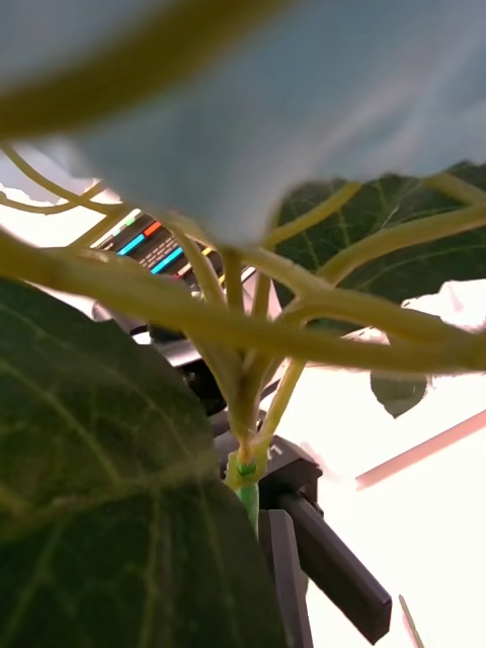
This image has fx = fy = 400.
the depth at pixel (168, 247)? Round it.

about 1.94 metres

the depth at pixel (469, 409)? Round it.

about 0.54 metres

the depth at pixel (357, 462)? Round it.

about 0.63 metres

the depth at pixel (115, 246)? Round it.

about 1.87 metres

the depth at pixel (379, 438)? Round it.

about 0.64 metres

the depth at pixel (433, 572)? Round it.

about 0.44 metres

